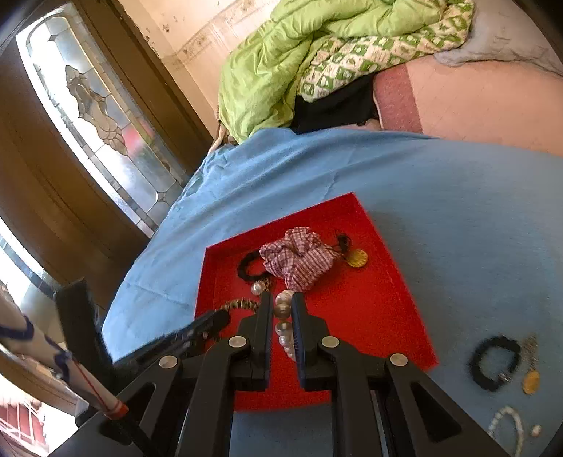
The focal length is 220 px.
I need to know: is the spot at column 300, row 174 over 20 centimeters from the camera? yes
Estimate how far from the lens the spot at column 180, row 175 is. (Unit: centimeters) 98.0 centimeters
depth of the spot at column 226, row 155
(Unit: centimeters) 61.9 centimeters
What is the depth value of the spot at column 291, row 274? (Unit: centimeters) 24.8 centimeters
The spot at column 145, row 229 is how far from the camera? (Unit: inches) 33.9 inches
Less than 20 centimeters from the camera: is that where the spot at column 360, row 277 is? no
